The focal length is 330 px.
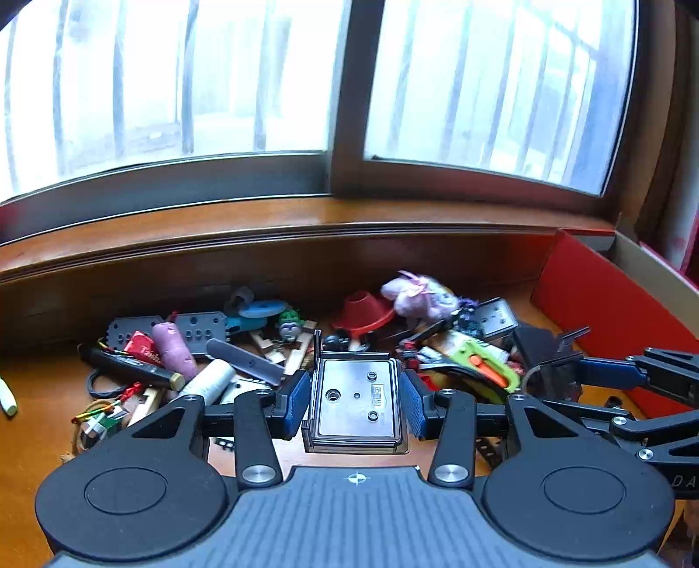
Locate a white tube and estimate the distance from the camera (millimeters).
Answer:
(208, 380), 242 millimeters

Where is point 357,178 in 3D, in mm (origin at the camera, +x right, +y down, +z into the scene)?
(-2, -160, 404)

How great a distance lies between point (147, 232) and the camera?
0.279 meters

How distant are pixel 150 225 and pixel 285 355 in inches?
7.99

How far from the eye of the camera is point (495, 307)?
14.88 inches

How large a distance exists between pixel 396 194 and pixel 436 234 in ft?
0.348

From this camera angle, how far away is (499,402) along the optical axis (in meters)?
0.261

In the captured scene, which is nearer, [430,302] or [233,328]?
[233,328]

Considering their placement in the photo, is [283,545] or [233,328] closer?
[283,545]

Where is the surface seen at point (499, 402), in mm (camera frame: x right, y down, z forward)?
(124, 88, 261)

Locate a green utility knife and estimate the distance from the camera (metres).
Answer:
(476,363), 0.289 metres

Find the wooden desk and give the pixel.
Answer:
(39, 393)

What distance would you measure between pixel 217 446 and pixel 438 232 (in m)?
0.317

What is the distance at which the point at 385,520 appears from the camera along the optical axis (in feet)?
0.149

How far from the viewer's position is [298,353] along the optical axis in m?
0.293

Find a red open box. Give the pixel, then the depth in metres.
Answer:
[612,306], 0.314 metres

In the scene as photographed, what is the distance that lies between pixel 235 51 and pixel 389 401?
50.8 centimetres

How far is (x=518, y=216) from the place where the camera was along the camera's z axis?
1.508ft

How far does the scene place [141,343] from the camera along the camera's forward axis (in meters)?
0.251

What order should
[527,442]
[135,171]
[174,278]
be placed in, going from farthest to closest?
[135,171], [174,278], [527,442]

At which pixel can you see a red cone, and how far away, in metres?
(363, 313), 0.329 metres

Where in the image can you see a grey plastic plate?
(355, 400)

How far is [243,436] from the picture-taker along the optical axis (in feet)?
0.246
